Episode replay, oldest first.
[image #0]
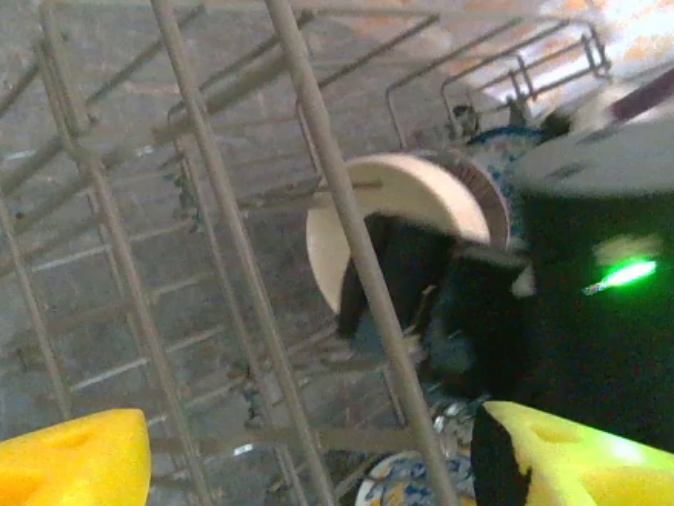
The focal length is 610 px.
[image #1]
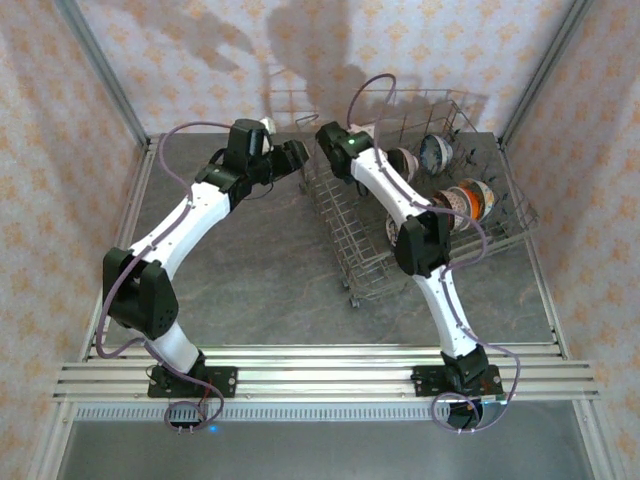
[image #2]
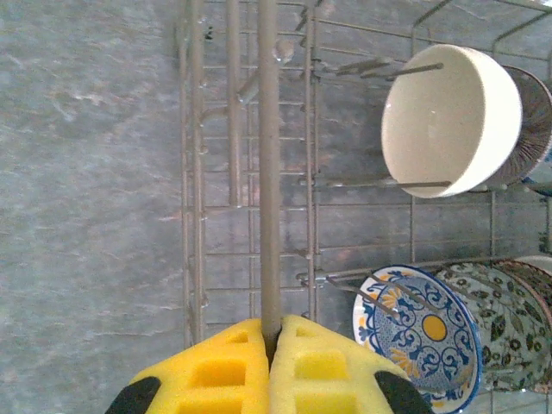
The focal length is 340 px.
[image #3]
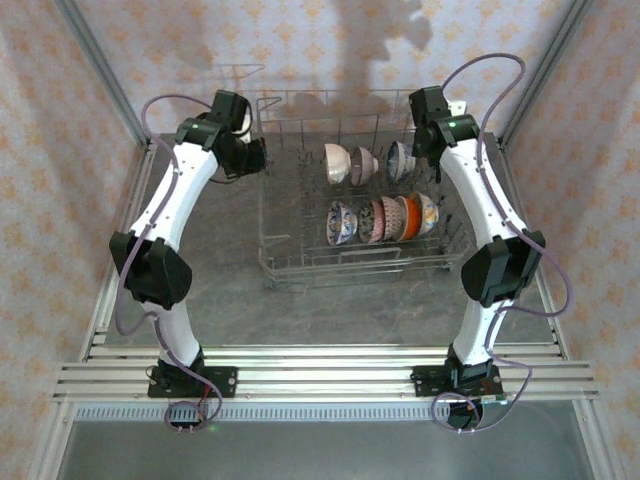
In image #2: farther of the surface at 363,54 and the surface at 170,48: the surface at 363,54
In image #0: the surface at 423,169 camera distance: 12.9 inches
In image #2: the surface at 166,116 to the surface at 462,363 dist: 12.6 inches
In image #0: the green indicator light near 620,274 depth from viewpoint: 4.6 inches
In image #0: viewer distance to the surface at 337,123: 20.0 inches
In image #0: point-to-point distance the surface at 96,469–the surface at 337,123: 17.9 inches
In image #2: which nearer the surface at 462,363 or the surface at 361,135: the surface at 462,363
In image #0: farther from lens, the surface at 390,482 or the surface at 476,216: the surface at 390,482
